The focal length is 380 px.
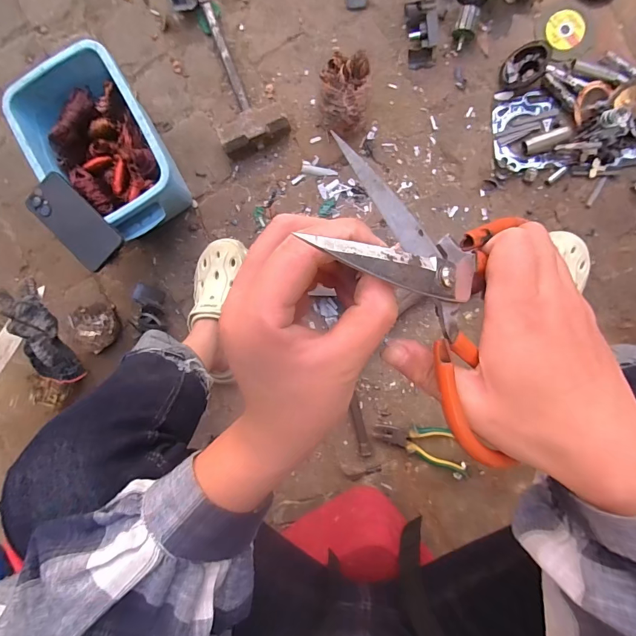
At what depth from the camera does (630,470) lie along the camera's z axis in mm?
181

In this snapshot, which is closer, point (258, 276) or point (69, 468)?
point (258, 276)

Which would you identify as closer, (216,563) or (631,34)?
(216,563)

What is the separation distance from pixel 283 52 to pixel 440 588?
34.08 inches

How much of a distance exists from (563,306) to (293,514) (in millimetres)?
705

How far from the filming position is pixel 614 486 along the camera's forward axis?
180mm

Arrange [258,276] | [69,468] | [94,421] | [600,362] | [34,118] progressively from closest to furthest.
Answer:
[258,276]
[600,362]
[69,468]
[94,421]
[34,118]

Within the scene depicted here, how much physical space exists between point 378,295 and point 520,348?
0.080m

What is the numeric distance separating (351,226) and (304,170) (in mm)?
597

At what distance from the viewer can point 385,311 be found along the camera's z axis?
0.172m

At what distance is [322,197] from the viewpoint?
72.4cm

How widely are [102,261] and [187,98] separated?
36.6cm

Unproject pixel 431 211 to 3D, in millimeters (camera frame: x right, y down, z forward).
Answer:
(207, -193, 701)

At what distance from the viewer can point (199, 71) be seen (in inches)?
28.61

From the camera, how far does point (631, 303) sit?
67.3 cm

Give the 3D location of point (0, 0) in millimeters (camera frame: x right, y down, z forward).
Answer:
(-599, -599, 734)

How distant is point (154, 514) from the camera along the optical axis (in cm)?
21.6

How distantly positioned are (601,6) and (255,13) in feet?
1.931

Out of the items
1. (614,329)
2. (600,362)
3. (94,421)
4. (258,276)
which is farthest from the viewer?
(614,329)

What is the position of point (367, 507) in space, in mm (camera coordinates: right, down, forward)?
(76, 297, 589)

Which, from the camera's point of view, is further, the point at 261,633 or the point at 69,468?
the point at 261,633

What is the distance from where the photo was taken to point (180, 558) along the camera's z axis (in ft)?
0.698

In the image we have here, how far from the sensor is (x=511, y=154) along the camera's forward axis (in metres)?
0.673
